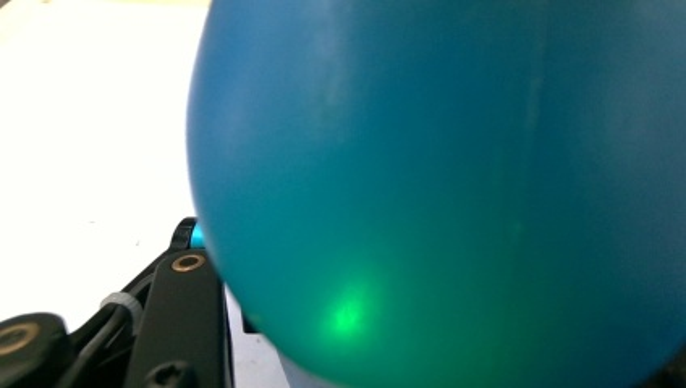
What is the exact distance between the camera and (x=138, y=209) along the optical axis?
238mm

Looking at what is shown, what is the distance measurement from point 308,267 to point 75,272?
0.218m

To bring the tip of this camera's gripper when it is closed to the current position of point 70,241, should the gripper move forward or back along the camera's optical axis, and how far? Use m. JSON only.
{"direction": "forward", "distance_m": 0.109}

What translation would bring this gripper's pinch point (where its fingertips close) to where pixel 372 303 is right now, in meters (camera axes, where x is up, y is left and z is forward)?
(-0.010, 0.005, -0.056)

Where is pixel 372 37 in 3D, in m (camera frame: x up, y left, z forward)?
(0.024, -0.005, 0.054)

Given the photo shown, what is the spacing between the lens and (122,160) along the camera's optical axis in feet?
0.864

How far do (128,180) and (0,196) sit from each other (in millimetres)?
84

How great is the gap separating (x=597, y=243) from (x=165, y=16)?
1.508 feet

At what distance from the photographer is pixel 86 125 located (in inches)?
11.22

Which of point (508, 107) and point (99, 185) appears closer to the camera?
point (508, 107)

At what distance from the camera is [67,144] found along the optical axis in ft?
0.892

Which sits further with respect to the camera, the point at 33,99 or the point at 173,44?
the point at 173,44

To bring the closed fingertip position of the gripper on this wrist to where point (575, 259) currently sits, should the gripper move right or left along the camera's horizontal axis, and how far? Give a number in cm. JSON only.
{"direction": "right", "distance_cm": 2.5}

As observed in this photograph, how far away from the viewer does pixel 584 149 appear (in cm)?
5.1

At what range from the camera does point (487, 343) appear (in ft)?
0.177

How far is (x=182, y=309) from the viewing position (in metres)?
0.072

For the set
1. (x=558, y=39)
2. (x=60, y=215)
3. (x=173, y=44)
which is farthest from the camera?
(x=173, y=44)

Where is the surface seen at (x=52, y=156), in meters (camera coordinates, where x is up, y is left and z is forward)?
(0.029, 0.221, 0.265)

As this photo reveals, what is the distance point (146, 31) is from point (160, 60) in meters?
0.061

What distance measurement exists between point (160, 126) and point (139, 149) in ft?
0.089

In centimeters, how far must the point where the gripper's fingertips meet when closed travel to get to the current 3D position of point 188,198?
17.5

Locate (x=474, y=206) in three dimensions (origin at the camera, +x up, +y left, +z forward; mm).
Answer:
(-2, -20, 53)

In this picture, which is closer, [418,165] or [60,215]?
[418,165]

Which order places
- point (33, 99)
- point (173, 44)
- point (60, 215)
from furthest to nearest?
point (173, 44) > point (33, 99) > point (60, 215)

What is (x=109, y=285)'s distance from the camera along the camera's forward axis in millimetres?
206

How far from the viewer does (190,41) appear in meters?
0.361
